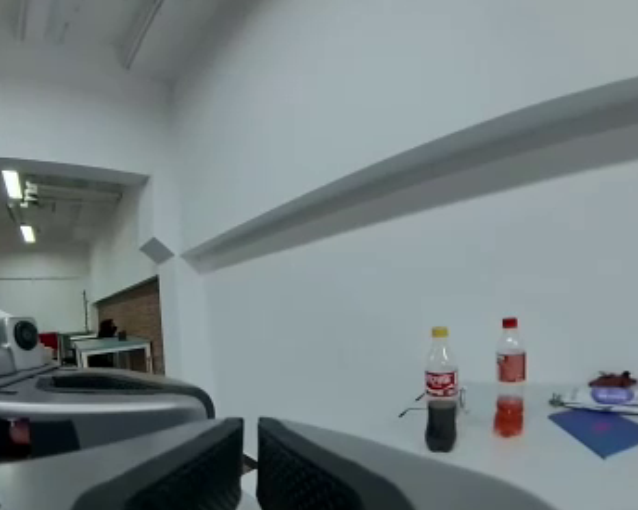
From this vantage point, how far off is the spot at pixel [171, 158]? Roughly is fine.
Approx. 200 cm.

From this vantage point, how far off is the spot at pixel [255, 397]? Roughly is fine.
Approx. 152 cm.

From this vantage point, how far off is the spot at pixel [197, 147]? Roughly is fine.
Approx. 175 cm.

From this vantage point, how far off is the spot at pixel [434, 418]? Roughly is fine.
Approx. 50 cm.

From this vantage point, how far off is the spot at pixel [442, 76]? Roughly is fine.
Approx. 80 cm.

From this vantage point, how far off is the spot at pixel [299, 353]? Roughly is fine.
Approx. 131 cm.

